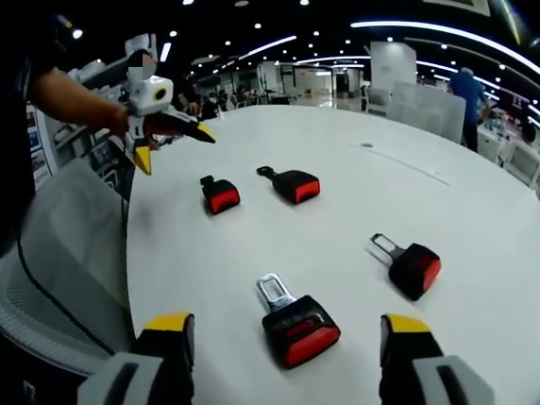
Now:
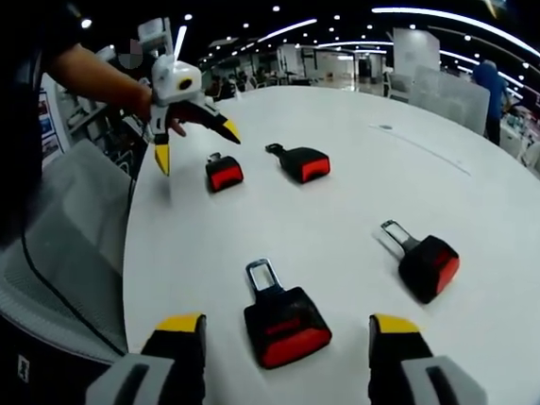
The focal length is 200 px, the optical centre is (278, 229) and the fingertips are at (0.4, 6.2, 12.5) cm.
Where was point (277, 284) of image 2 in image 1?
[286, 295]
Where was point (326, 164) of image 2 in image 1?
[316, 186]
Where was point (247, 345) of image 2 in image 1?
[267, 350]
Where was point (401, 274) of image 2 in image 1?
[391, 278]
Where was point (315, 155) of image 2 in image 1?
[307, 178]
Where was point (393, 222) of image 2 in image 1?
[380, 234]
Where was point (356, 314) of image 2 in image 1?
[356, 316]
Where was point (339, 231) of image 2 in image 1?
[333, 246]
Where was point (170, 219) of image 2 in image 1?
[172, 241]
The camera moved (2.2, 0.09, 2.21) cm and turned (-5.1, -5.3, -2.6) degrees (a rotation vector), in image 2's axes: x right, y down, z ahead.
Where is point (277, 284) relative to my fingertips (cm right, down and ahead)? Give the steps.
Match in image 1: (286, 295)
Lens distortion: small
With the camera's turn undone = (286, 295) rotated by (5.1, 5.3, 2.6) degrees = (302, 277)
Parallax in x = 302 - 277 = 25 px
Pixels from centre = 302 - 278 = 24 px
Depth = (focal length * move right - pixels from centre * move ahead) / parallax = (200 * 2.2 - 24 * 2.21) / 25 = (440 - 53.04) / 25 = 386.96 / 25 = 15.5 cm
Right of the camera = (x - centre x) * depth / focal length = (277 - 278) * 15.5 / 200 = -0.1 cm
Down from the camera = (y - centre y) * depth / focal length = (284 - 229) * 15.5 / 200 = 4.3 cm
From the fingertips = (right, down, depth) - fingertips = (-0.1, 4.3, 15.5) - (0.4, 6.2, 12.5) = (-0.5, -1.9, 3.0) cm
Between the fingers? no
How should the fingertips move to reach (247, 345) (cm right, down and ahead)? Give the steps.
Match in image 1: (267, 350)
Lens distortion: significant, but it mostly cancels in the depth
With the camera's turn undone = (267, 350) rotated by (5.1, 5.3, 2.6) degrees = (281, 326)
Parallax in x = 281 - 247 = 34 px
Pixels from centre = 281 - 278 = 3 px
Depth = (focal length * move right - pixels from centre * move ahead) / parallax = (200 * 2.2 - 3 * 2.21) / 34 = (440 - 6.63) / 34 = 433.37 / 34 = 12.7 cm
Right of the camera ~ -2.3 cm
Down from the camera ~ 8.4 cm
From the fingertips = (right, down, depth) - fingertips = (-2.3, 8.4, 12.7) - (0.4, 6.2, 12.5) = (-2.7, 2.2, 0.2) cm
Between the fingers? no
